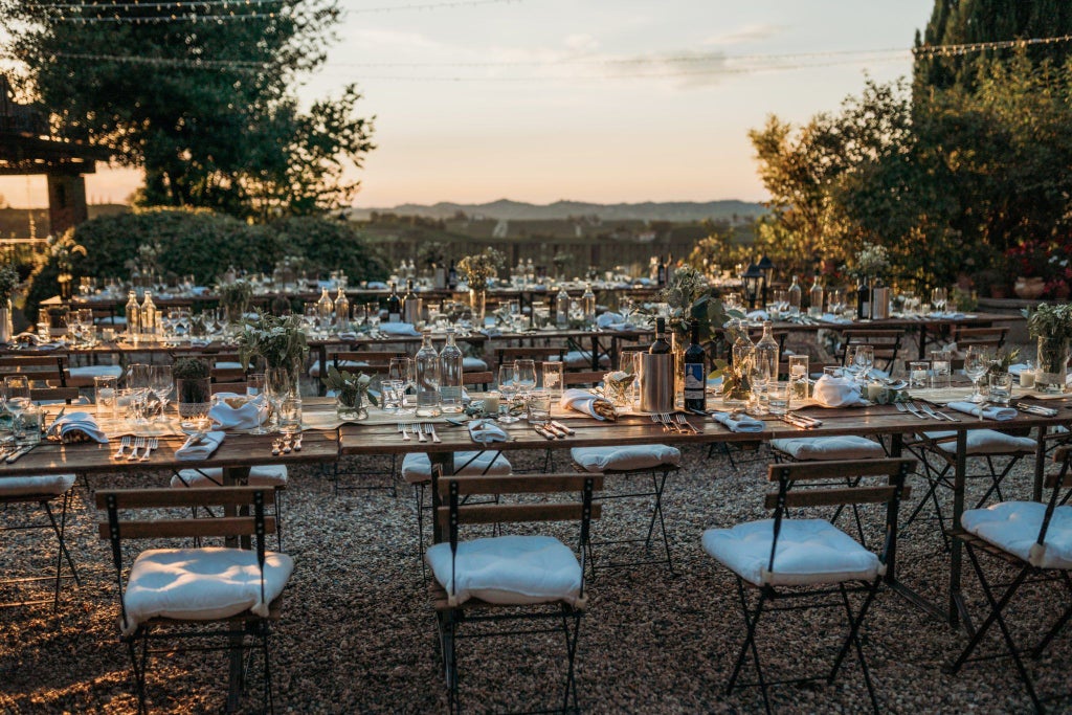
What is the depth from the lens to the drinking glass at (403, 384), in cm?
447.3
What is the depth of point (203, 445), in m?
3.67
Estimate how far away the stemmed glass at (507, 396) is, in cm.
425.8
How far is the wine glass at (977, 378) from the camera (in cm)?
454.7
